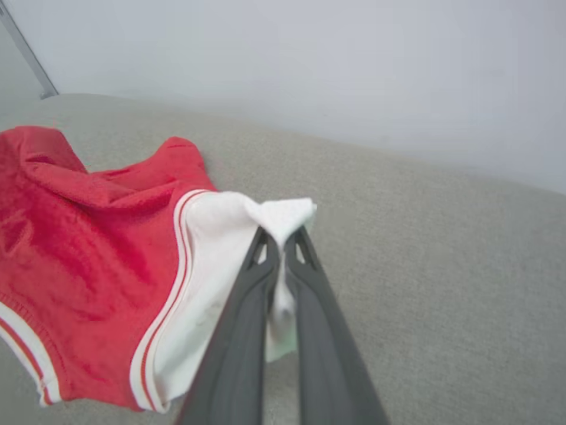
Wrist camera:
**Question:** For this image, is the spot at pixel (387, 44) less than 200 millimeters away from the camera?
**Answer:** no

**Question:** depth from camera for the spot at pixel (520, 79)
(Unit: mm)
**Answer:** 430 millimeters

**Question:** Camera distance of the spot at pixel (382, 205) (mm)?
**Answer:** 340 millimeters

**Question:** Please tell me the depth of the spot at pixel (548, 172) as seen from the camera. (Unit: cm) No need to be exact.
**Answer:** 50 centimeters

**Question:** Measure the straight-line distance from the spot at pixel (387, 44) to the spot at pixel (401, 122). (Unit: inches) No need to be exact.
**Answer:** 6 inches

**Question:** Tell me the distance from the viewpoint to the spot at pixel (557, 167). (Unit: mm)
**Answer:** 491 millimeters

